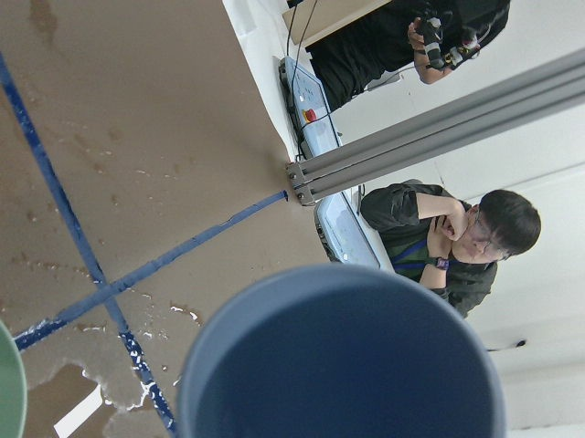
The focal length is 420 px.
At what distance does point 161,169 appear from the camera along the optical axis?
40.1cm

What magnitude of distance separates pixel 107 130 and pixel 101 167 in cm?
3.8

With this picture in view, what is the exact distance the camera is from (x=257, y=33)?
3.214 ft

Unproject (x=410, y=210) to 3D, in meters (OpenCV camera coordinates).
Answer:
(0.335, -0.021, 1.209)

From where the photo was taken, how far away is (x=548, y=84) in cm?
47.7

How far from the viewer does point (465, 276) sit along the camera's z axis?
1369mm

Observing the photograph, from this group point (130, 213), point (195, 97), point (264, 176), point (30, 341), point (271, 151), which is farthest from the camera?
point (271, 151)

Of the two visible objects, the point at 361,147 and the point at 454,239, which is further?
the point at 454,239

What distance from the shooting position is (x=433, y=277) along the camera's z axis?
1.323 m

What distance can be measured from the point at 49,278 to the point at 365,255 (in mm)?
865

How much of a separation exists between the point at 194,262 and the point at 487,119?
38.6 cm

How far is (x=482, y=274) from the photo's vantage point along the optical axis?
4.507 ft

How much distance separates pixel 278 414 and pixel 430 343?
67 millimetres

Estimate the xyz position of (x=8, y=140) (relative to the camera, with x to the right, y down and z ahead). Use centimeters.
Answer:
(-18.8, -5.1, 27.8)

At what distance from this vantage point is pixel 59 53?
0.337 metres

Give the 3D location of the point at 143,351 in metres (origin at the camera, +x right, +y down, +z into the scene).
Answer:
(-0.113, 0.102, 0.320)

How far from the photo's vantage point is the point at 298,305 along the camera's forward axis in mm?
172

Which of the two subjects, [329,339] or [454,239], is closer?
[329,339]

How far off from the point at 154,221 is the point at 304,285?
240 mm

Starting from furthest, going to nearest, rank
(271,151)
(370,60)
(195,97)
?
1. (370,60)
2. (271,151)
3. (195,97)

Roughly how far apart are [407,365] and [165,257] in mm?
258

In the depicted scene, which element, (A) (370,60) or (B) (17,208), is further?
(A) (370,60)

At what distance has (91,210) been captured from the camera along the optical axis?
1.045ft
